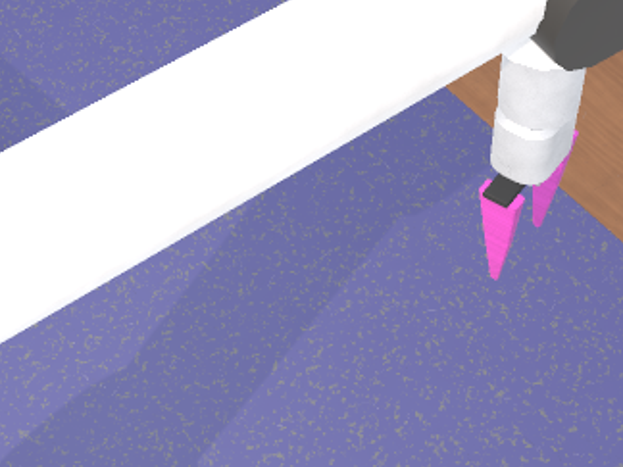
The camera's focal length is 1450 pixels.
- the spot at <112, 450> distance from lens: 44.4 in
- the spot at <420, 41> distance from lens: 30.3 in
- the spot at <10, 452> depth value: 44.2 in
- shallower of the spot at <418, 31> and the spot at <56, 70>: the spot at <418, 31>
